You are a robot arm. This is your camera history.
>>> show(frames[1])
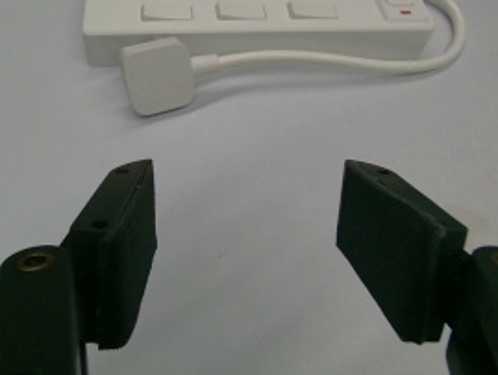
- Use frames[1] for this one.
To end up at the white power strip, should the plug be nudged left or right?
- Right
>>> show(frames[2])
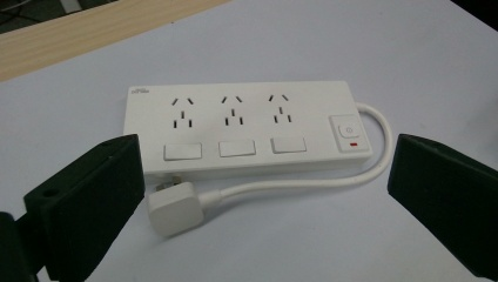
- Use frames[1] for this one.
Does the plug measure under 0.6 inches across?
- No
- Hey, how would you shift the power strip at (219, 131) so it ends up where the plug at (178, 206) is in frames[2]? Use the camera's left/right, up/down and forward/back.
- 0.9 inches to the left / 2.1 inches down / 1.6 inches back
